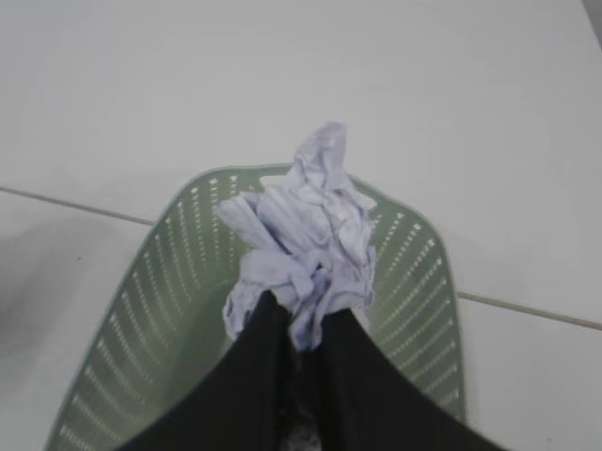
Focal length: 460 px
What depth would a depth sensor at the camera report for point (418, 427)? Tell me briefly. Roughly 6.4 centimetres from the viewpoint.
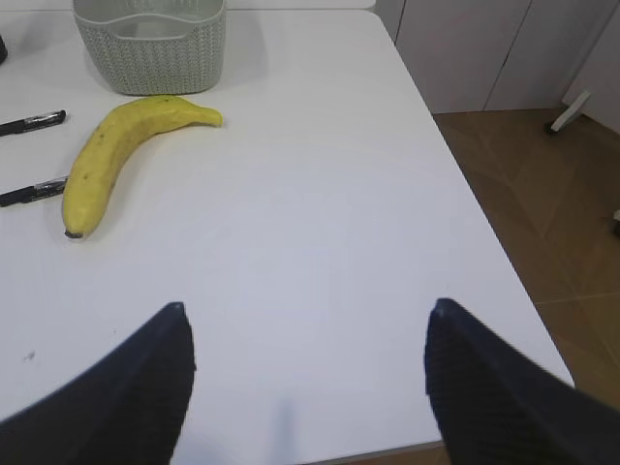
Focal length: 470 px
What depth would a depth sensor at the camera report for point (600, 91)? Tell me briefly. Roughly 158.8 centimetres from the viewpoint.
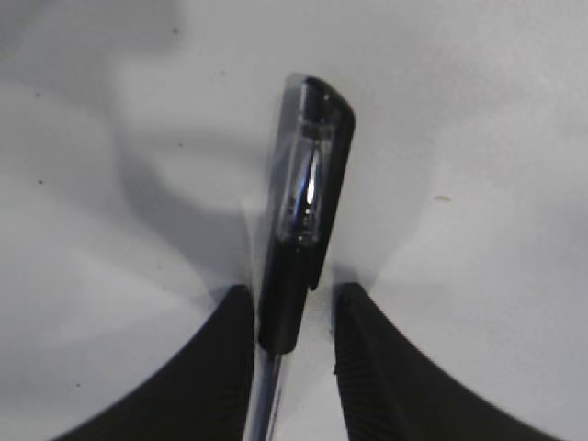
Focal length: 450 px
What depth would a depth sensor at the camera report for point (412, 168)? Tell me briefly. Roughly 10.4 centimetres from the viewpoint.
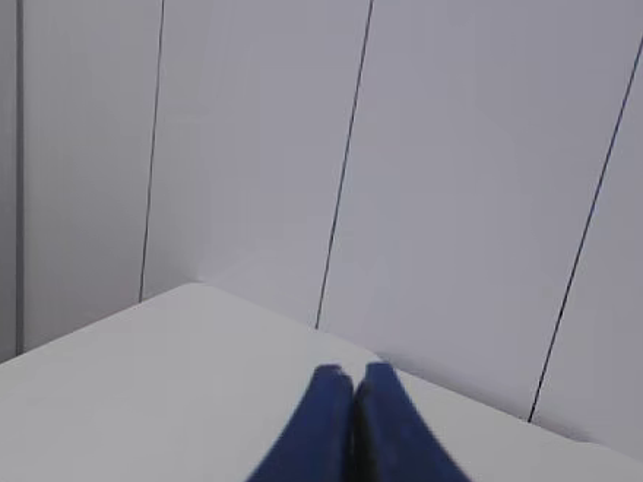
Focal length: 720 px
What depth would a depth sensor at the camera report for point (101, 473)? Tell me briefly. Roughly 89.4 centimetres from the viewpoint.
